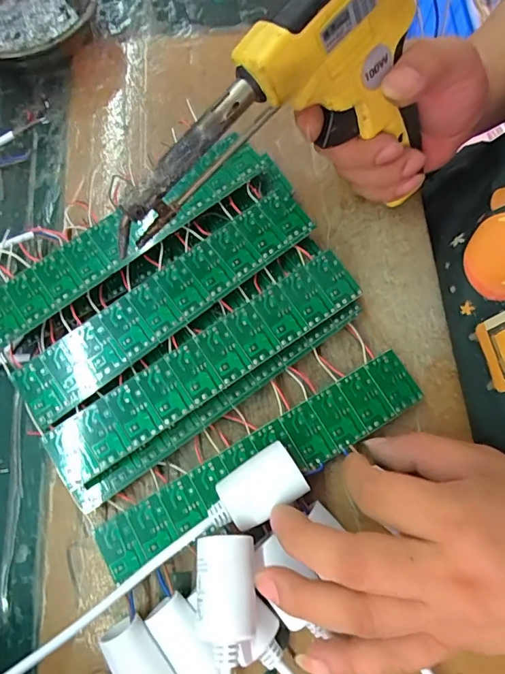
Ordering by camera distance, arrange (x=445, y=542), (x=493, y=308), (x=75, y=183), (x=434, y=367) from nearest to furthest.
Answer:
1. (x=445, y=542)
2. (x=493, y=308)
3. (x=434, y=367)
4. (x=75, y=183)

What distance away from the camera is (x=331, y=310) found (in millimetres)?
271

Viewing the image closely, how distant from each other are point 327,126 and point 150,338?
15.6 cm

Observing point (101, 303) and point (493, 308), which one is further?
point (101, 303)

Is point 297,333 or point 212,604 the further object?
point 297,333

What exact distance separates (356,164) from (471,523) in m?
0.202

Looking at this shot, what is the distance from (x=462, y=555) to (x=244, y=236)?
0.673 ft

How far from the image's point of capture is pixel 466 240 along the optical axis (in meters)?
0.280

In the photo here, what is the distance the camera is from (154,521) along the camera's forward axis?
250mm

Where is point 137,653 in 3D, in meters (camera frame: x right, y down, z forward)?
(-0.057, 0.156, 0.219)

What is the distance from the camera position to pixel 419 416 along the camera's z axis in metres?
0.276

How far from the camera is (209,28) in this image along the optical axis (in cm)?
37.6

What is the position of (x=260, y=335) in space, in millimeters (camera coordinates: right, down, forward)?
(5, -1, 266)

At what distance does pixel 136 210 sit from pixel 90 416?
0.390 feet

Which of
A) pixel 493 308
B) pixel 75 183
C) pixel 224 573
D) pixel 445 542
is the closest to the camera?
pixel 445 542

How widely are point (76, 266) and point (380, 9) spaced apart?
0.704 ft

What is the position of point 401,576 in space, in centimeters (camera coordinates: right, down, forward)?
(6.2, 10.0, 18.6)

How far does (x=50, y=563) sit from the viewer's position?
25.8 centimetres

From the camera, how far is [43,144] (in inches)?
13.61

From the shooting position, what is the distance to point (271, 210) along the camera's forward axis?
287 mm

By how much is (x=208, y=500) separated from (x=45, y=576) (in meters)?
0.106

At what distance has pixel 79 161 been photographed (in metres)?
0.335
